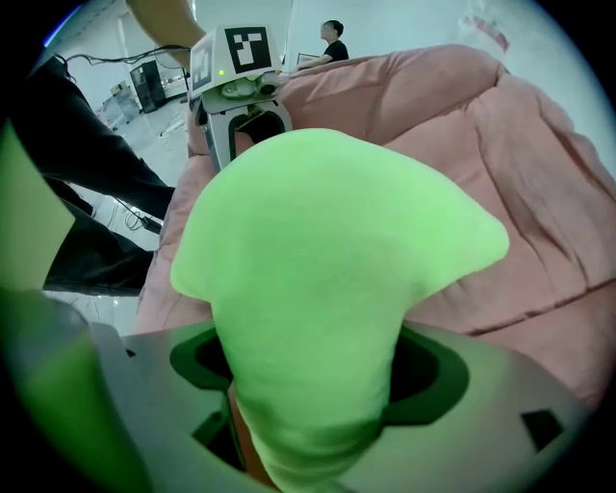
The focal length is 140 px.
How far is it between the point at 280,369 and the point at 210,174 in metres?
0.349

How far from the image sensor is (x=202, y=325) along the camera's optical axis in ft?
0.215

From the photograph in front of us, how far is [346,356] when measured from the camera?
61mm

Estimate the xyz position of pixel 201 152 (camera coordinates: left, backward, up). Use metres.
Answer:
(0.252, -0.250, 0.217)

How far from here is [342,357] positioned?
6.0 cm

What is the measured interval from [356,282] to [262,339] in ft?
0.186

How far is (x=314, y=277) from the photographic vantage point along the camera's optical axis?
7.2 cm

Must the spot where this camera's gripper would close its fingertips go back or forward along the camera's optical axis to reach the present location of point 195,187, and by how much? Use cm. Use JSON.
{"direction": "forward", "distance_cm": 14.3}

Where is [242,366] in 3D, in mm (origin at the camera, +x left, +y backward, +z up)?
(40, -64, -67)

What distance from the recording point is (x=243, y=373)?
0.206ft

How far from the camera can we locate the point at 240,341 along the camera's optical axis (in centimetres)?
6.7

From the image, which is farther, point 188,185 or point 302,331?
point 188,185

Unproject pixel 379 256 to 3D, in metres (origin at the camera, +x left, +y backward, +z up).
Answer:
(-0.035, -0.072, -0.005)

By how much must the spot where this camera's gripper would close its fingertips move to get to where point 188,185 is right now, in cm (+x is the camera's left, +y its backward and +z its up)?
(26.7, -14.3, 19.0)

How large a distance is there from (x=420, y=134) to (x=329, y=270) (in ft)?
0.929

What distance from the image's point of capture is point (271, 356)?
6.2 centimetres

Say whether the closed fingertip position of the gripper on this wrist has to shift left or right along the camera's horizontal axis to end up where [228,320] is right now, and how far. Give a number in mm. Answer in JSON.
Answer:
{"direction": "left", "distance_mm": 41}

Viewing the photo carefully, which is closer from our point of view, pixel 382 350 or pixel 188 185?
pixel 382 350

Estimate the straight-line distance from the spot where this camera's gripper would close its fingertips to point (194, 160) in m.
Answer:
0.391

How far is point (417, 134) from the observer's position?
176 millimetres

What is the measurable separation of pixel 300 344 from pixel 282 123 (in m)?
0.250

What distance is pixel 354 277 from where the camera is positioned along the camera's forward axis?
0.071 metres

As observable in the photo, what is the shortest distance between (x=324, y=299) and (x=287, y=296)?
0.019 meters

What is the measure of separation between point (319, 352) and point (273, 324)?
2.7cm
